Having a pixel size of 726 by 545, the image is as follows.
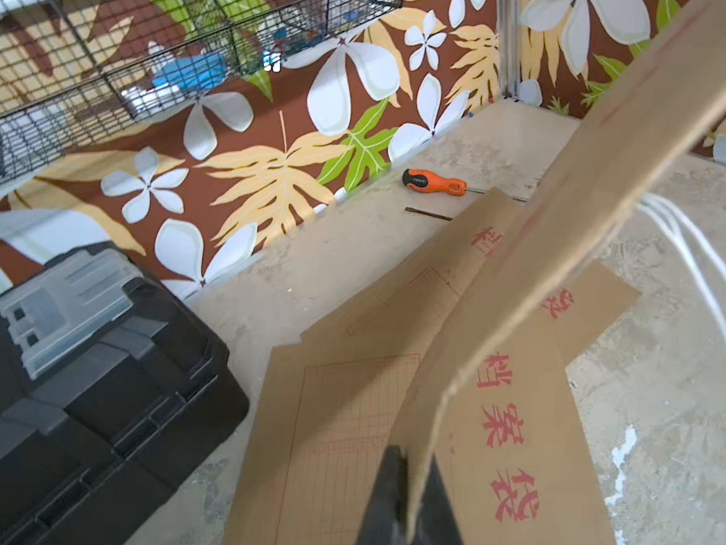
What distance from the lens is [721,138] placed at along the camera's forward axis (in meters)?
0.59

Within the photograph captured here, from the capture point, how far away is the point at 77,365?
0.35m

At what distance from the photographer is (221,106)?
0.58 metres

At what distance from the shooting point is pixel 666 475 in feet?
1.12

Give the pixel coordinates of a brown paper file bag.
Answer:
(625, 146)

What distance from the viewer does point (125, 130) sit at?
21.21 inches

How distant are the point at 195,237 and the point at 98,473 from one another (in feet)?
1.13

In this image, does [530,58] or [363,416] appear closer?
[363,416]

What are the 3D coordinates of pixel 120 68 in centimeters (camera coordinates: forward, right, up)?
(45.3, -25.1, 20.1)

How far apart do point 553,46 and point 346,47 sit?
0.43m

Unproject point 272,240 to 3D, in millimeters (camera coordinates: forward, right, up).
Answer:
(732, -150, 54)

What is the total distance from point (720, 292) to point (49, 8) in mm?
772

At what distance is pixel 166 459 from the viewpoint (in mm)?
429

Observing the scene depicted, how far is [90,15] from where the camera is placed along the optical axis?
0.46m

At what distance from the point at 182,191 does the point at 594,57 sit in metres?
0.73

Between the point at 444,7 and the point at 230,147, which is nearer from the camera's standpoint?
the point at 230,147

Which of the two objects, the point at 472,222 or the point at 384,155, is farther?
the point at 384,155

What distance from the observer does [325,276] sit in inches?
24.12
